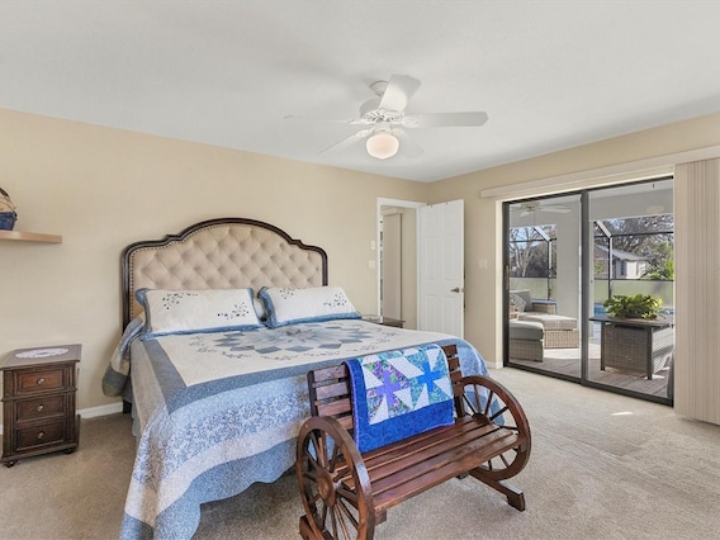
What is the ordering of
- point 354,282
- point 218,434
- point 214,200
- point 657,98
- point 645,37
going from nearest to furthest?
point 218,434 < point 645,37 < point 657,98 < point 214,200 < point 354,282

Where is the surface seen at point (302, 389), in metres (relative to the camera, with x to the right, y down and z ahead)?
(-0.28, 0.59, 1.88)

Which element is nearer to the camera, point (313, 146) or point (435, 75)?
point (435, 75)

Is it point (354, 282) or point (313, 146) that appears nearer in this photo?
point (313, 146)

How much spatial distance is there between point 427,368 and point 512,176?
3188 mm

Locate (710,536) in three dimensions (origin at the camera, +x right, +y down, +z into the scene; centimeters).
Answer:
(161, 122, 178)

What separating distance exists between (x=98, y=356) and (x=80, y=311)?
0.41 m

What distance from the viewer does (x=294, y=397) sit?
1845 millimetres

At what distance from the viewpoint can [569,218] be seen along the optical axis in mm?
4279

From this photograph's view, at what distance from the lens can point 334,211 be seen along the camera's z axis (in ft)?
15.0

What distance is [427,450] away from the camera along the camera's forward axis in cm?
180

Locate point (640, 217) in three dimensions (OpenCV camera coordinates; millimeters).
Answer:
(2764, -518, 3820)

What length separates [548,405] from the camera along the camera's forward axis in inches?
136

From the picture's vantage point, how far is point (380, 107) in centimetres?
225

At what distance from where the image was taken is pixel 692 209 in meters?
3.12

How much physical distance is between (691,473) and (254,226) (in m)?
3.83

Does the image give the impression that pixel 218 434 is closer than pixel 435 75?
Yes

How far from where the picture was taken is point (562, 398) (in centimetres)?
362

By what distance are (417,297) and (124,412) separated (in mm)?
3712

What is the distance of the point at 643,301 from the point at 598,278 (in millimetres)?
436

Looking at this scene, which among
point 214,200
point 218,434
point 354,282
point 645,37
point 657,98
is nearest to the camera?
point 218,434

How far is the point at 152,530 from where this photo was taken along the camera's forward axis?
147 cm

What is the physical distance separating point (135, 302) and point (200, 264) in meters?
0.63
